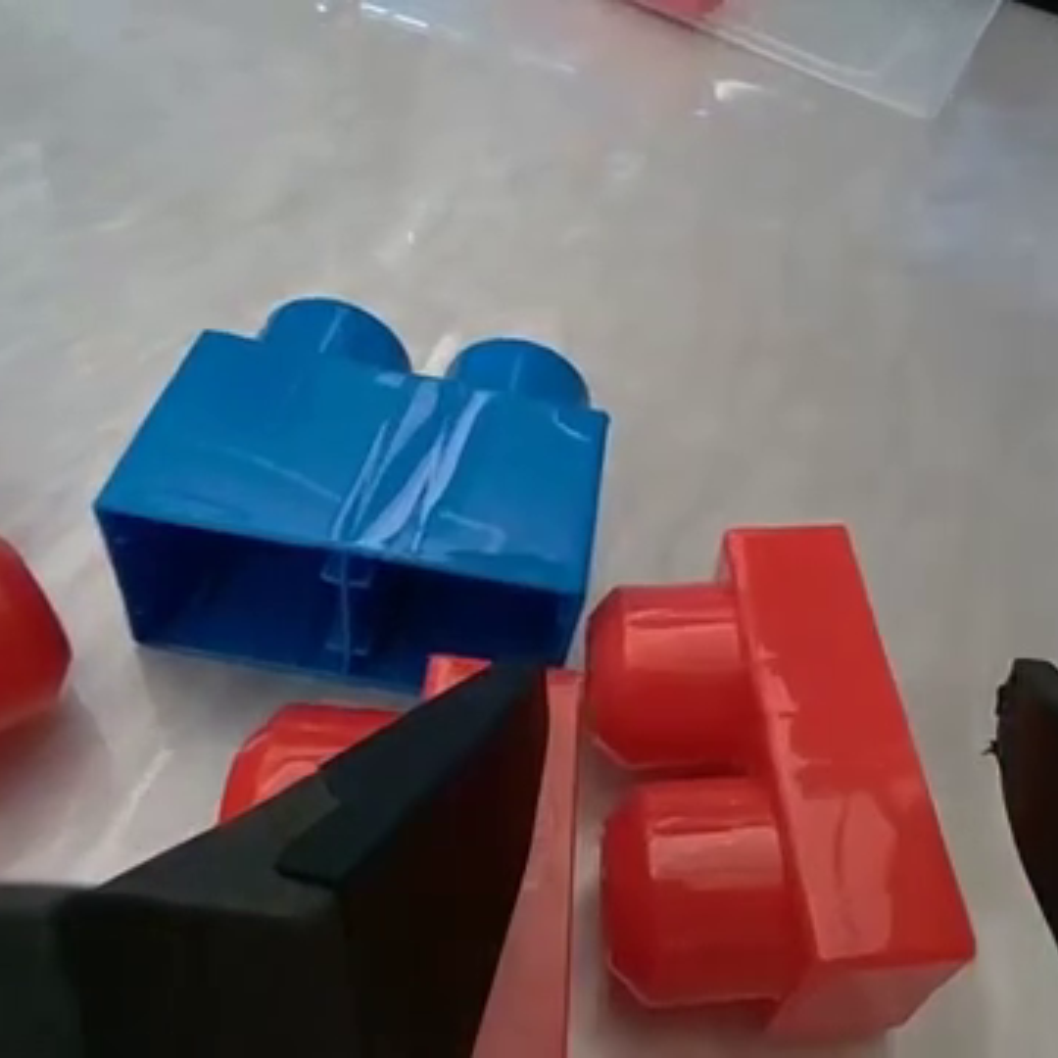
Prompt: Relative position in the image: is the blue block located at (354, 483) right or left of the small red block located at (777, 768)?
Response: left

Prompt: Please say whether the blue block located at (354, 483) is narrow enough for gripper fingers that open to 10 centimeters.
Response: yes

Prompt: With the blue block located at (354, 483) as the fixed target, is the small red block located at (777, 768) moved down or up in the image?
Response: up

